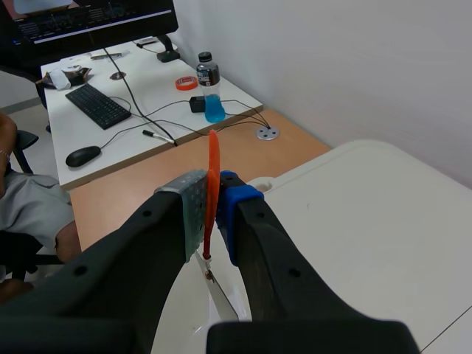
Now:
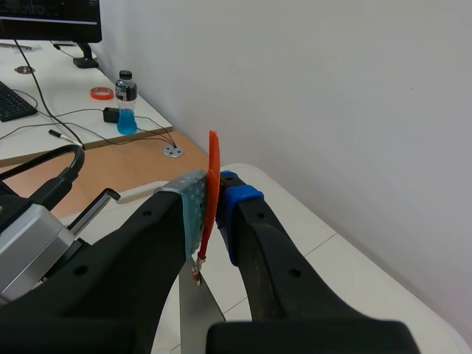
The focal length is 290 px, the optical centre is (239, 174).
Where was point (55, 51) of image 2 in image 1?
[139, 50]
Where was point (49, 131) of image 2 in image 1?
[143, 132]
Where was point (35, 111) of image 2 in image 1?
[129, 114]
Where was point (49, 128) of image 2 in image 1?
[142, 129]
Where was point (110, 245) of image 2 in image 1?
on the gripper
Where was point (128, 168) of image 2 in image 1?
[222, 159]
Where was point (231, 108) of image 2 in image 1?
[332, 69]
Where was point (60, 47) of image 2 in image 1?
[143, 46]
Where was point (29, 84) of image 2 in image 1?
[121, 89]
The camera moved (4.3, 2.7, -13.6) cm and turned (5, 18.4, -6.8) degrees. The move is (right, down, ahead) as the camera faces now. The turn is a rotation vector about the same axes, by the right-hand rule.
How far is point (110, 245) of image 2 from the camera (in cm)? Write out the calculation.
In image 1: it moves with the camera, so can't triangulate
Estimated depth ≈ 7.2 cm
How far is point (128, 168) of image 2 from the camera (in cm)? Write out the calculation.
In image 1: (222, 159)
Lens distortion: small
Without the rotation = (222, 159) rotated by (-5, -18.4, 6.8) degrees = (124, 176)
Shift in y = 176 − 168 = 8 px, too small to triangulate
Estimated depth ≈ 93.4 cm
